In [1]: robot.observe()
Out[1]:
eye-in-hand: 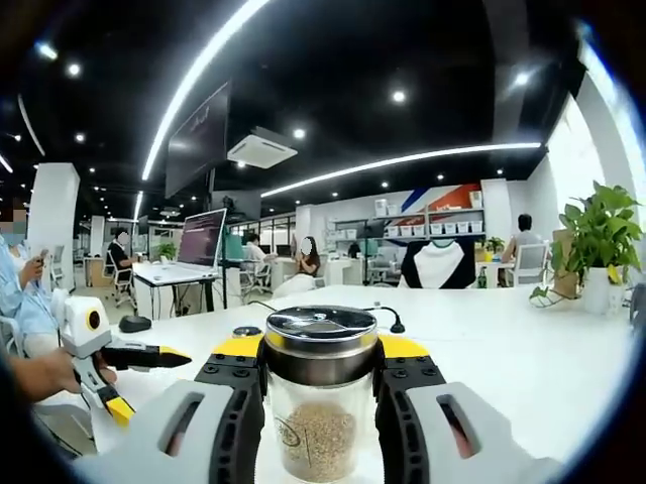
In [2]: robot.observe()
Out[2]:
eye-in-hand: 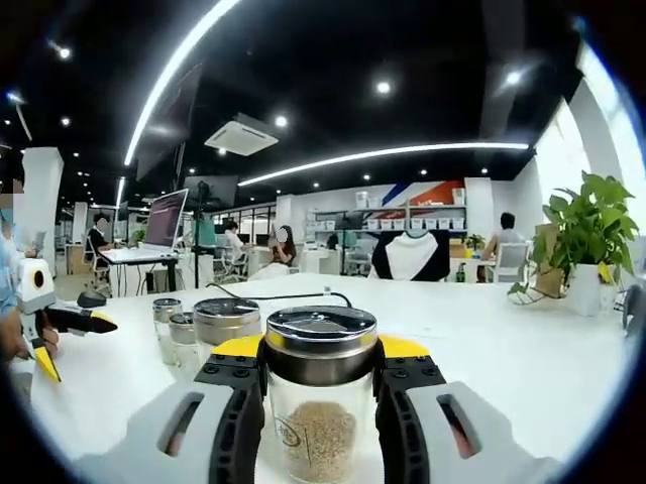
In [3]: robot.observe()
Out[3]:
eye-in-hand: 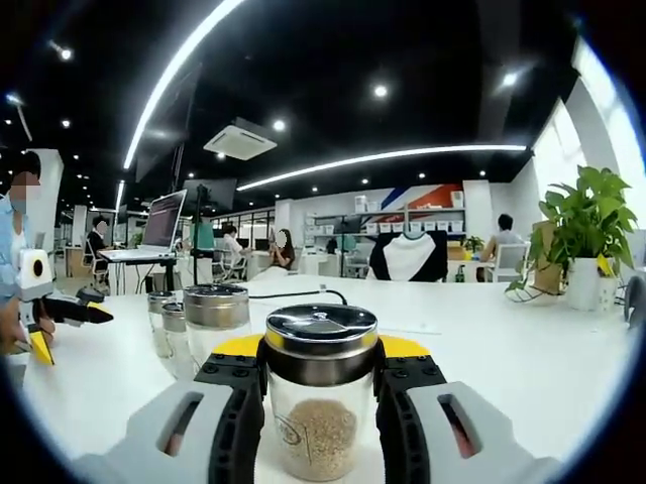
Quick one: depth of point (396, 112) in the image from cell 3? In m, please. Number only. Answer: 2.61
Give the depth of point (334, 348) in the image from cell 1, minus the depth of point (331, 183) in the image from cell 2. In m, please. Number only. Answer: -5.55
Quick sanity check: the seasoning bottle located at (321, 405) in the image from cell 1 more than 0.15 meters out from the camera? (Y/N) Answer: N
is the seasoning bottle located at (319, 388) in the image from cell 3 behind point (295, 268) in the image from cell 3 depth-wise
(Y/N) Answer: N
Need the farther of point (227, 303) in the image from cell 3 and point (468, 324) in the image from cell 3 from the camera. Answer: point (468, 324) in the image from cell 3
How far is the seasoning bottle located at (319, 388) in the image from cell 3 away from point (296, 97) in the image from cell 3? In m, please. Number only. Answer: 3.07
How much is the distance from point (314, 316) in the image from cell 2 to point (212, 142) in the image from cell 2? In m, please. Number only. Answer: 3.49
